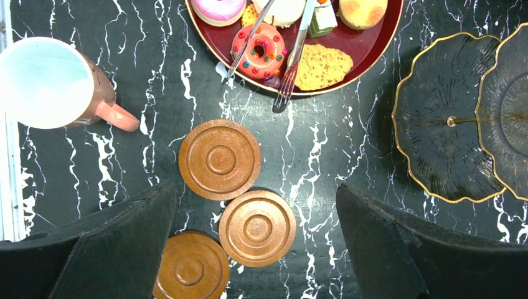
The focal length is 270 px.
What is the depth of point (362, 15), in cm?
35.3
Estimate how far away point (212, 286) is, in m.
0.370
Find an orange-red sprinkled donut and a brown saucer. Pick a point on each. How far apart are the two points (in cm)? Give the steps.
Orange-red sprinkled donut: pixel (259, 68), depth ≈ 33.8 cm
Brown saucer: pixel (257, 220), depth ≈ 37.8 cm
Difference in the image plane ≈ 20.1 cm
Depth difference = 37.8 − 33.8 = 4.0 cm
Total distance = √(difference in the image plane² + depth difference²) = √(20.1² + 4.0²) = 20.5 cm
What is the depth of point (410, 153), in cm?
38.0
